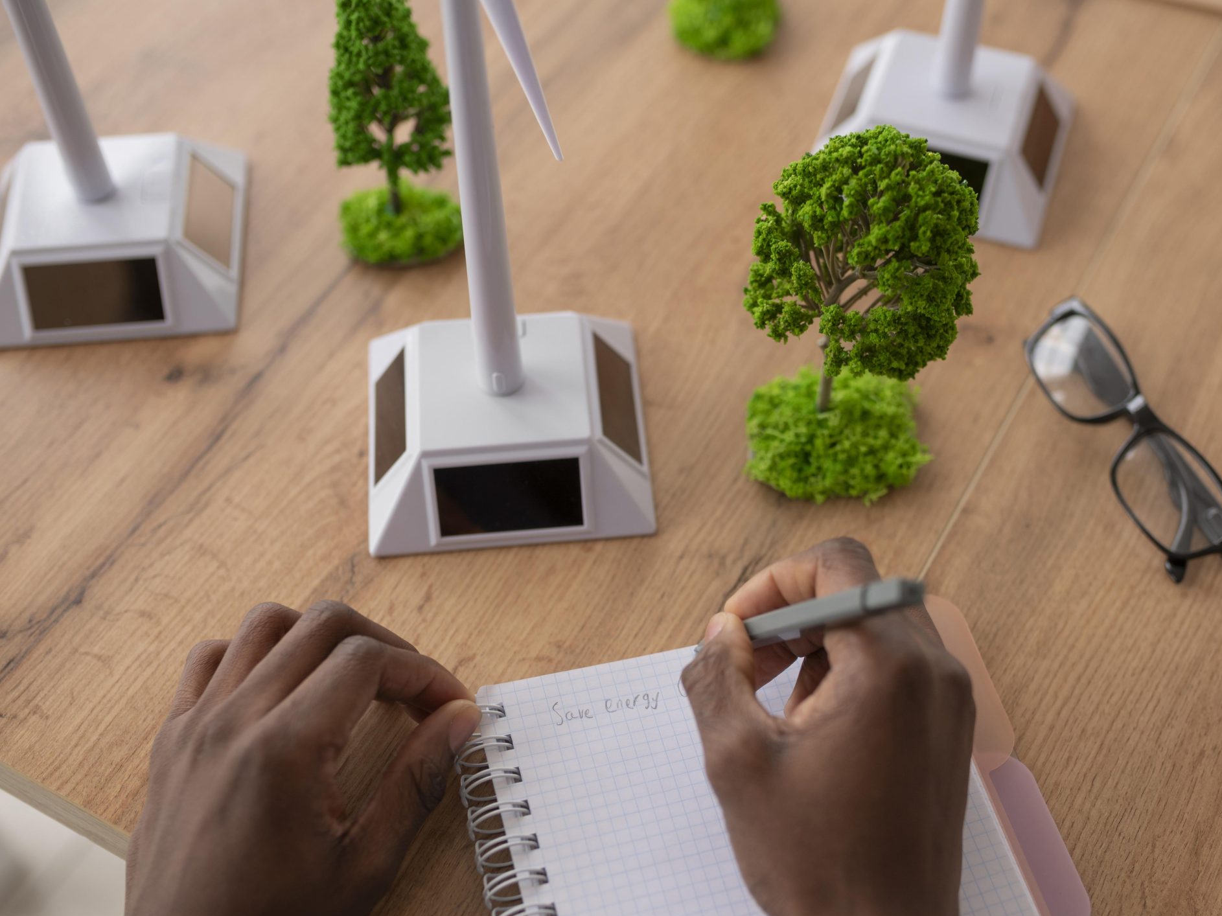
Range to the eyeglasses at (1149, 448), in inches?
Roughly 26.5 in.
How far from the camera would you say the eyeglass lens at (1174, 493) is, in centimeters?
Roughly 66.0 cm.
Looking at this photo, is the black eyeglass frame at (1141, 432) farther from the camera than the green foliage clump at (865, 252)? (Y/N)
Y.
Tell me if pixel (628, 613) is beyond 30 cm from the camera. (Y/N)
Y.
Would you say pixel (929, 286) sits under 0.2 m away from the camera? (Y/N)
N.
